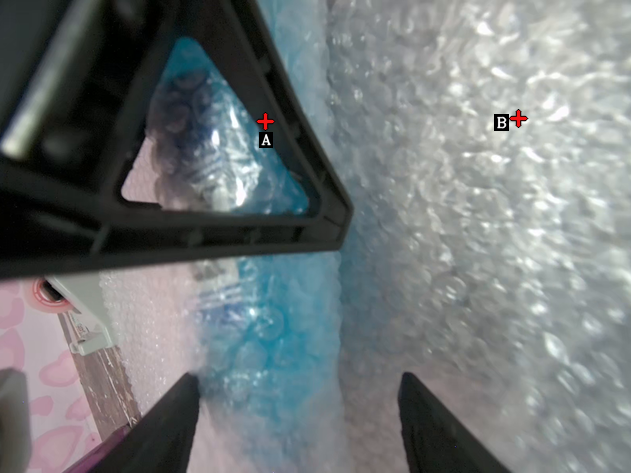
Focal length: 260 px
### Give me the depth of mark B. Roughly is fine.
Mark B has a depth from the camera of 3 inches.

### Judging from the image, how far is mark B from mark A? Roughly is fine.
A straight line from mark B to mark A would be 3 inches long.

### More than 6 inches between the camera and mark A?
No.

